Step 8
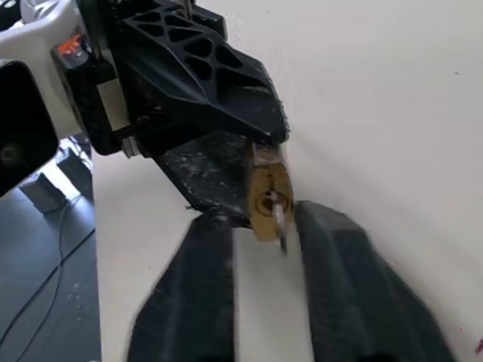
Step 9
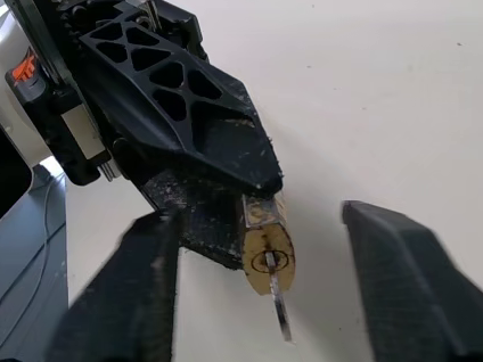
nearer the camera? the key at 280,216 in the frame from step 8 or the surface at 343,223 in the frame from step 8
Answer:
the surface at 343,223 in the frame from step 8
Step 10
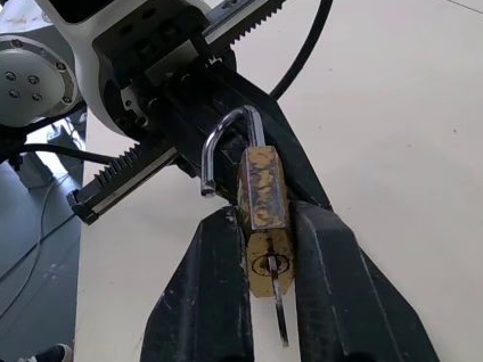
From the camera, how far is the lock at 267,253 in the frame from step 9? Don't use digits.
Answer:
ten centimetres
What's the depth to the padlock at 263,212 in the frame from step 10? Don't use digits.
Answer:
nine centimetres
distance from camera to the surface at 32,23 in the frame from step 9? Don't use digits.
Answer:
twelve centimetres
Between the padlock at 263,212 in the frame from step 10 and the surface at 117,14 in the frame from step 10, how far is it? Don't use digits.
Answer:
ten centimetres
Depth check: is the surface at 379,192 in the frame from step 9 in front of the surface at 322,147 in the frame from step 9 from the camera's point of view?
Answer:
yes
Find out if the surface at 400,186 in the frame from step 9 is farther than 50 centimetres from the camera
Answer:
no
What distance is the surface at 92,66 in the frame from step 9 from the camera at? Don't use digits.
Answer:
thirteen centimetres
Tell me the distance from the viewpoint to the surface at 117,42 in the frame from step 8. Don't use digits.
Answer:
fifteen centimetres
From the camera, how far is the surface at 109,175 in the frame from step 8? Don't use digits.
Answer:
thirty-seven centimetres
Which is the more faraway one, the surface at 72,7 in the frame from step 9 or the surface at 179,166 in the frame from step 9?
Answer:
the surface at 72,7 in the frame from step 9
